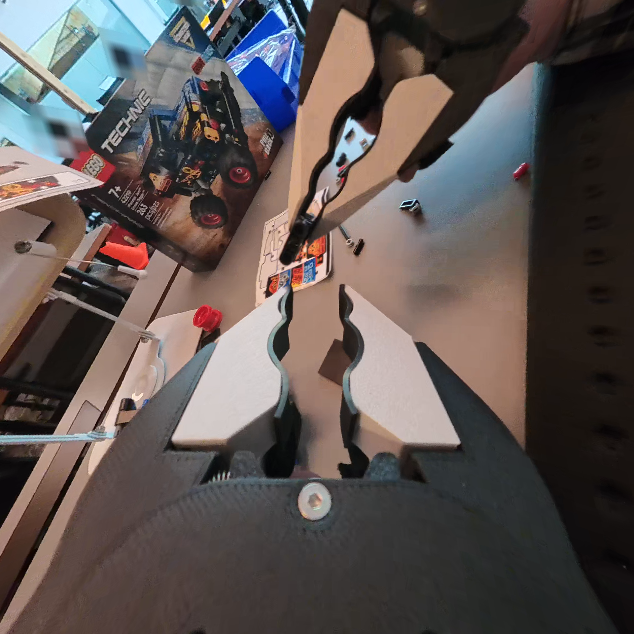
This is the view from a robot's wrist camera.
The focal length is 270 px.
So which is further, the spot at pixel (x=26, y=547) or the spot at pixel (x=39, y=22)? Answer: spot at pixel (x=39, y=22)
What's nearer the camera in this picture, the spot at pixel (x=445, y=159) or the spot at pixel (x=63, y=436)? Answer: spot at pixel (x=445, y=159)
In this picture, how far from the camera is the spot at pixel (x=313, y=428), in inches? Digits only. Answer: 8.0
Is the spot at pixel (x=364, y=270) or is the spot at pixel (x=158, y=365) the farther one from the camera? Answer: spot at pixel (x=158, y=365)
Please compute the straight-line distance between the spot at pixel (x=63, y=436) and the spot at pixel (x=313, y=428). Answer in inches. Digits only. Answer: 12.3
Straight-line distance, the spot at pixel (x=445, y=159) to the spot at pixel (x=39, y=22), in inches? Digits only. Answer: 300.0
